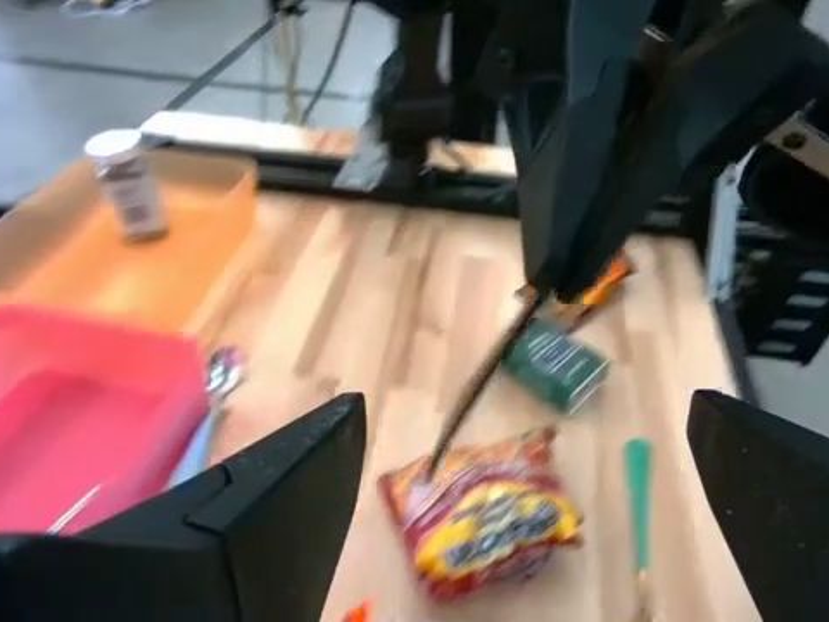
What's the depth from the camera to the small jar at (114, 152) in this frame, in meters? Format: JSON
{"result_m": 0.547}

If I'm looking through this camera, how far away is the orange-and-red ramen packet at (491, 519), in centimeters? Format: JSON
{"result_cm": 36.7}

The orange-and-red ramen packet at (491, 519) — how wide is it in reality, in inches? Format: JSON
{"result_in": 4.4}

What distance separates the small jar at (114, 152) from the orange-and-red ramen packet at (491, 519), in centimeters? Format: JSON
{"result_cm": 50.4}

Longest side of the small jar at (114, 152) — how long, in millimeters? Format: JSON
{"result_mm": 112}

